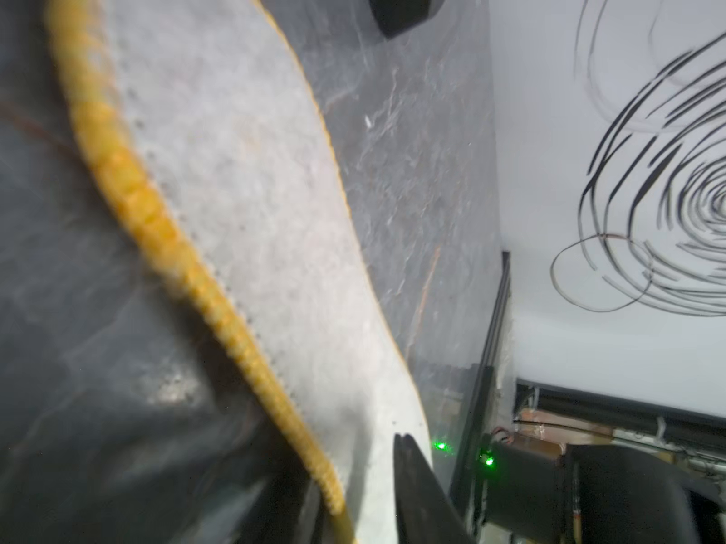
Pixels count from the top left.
How far does the surface at [203, 478] lie from the point of view of this shot?
Approx. 6.8 cm
Between the surface at [600, 25] and the surface at [446, 210], how far is it?
Approx. 28.6 cm
am i right that the surface at [673, 255] is further from camera than the surface at [332, 97]
Yes
What depth does the camera see the surface at [446, 210] at?
Approx. 21.3 cm
From where this photo was taken, how far away is the surface at [118, 96]?
Approx. 4.5 cm
Can you tell if the surface at [672, 432] is closer to the camera than the surface at [600, 25]?
No
How long would a straight line from the surface at [203, 478] to the surface at [673, 255] be?
Approx. 54.1 cm
